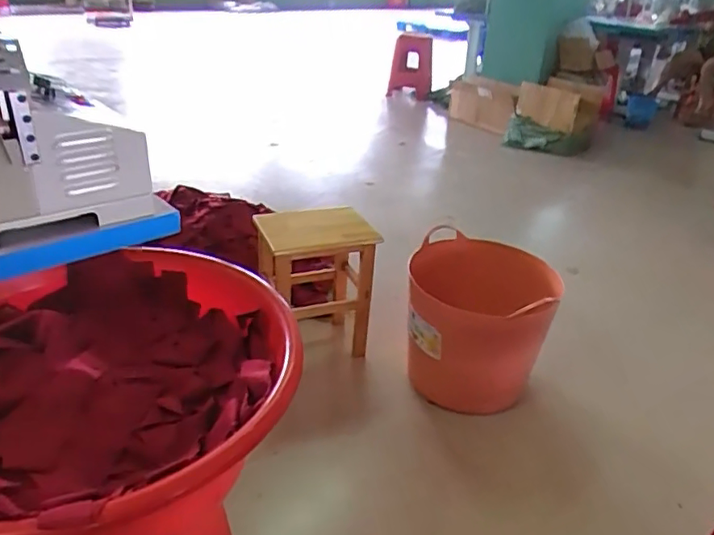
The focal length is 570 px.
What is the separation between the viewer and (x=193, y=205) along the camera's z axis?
7.017ft

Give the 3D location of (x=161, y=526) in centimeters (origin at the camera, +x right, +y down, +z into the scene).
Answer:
(-21.1, 28.1, 61.9)

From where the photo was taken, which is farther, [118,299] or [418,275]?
[418,275]

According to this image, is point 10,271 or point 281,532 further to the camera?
point 281,532

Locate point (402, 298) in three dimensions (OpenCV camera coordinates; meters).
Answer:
(0.158, 0.107, 1.963)

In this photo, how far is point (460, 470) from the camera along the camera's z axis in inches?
54.85

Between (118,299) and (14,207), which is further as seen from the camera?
(118,299)

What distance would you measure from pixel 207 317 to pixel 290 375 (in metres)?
0.278

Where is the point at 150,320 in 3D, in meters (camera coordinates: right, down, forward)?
(-0.345, 0.088, 0.957)

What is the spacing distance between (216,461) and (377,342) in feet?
4.005

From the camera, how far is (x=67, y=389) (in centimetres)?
69.7

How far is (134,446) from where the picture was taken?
682 mm

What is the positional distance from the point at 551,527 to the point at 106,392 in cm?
100.2

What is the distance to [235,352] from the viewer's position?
89.4 cm

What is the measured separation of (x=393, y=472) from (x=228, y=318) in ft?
2.343

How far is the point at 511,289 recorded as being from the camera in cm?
143.0

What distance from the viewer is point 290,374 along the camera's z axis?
712mm

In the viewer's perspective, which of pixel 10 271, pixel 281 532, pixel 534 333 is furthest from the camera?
pixel 534 333

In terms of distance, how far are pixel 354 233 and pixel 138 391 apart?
2.923 ft

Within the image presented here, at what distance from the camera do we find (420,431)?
1.504m

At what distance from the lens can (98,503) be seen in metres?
0.531

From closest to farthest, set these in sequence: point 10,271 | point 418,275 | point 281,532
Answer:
1. point 10,271
2. point 281,532
3. point 418,275

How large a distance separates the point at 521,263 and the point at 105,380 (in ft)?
3.345
